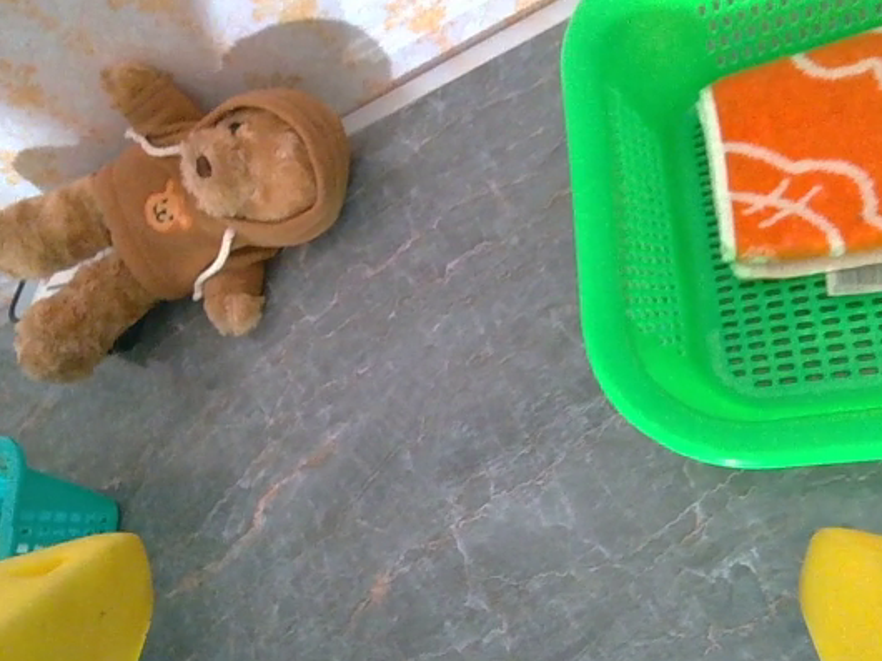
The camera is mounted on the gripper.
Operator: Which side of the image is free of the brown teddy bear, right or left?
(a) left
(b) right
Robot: b
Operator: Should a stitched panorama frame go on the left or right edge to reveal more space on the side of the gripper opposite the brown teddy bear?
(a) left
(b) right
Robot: b
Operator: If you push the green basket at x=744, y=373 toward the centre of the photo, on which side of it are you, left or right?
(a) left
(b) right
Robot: b
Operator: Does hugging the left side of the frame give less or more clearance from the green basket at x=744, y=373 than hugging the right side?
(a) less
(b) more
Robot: b
